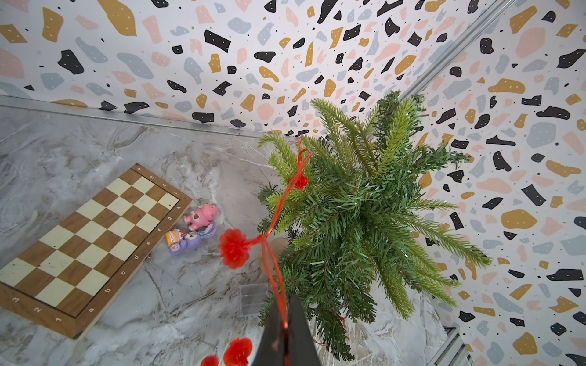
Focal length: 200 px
<question>Could you figure out which of the spot at pixel (206, 57) and the spot at pixel (457, 220) is farther away?</question>
<answer>The spot at pixel (457, 220).</answer>
<question>Estimate the depth separation of the spot at pixel (385, 306) relative to the spot at pixel (102, 134). No need to be exact.</question>
<answer>Roughly 16 centimetres.</answer>
<question>What's the z-distance of the spot at pixel (140, 75) from the camera? No need to be exact.</question>
<answer>Roughly 43 centimetres.</answer>
<question>What distance is the spot at pixel (125, 109) from the camera at? No need to be exact.</question>
<answer>Roughly 48 centimetres.</answer>
